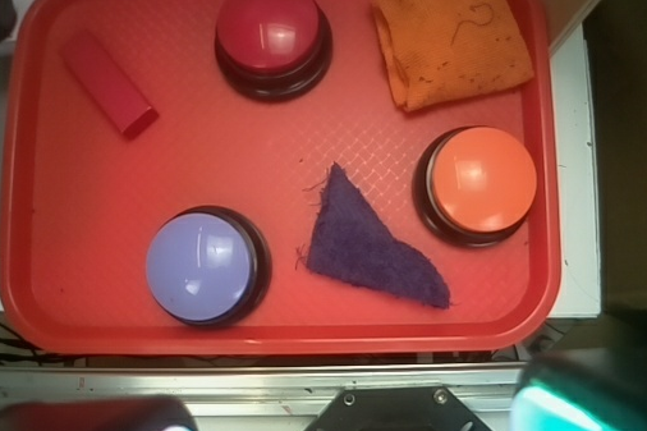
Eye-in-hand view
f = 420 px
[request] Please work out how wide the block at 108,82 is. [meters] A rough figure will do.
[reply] Around 0.03 meters, I'd say.
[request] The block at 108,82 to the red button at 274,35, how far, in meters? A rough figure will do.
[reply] Estimated: 0.13 meters.
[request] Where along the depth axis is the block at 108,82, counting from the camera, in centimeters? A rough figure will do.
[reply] I'd say 29 centimeters.
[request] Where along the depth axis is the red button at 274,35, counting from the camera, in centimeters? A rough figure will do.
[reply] Roughly 27 centimeters from the viewpoint.
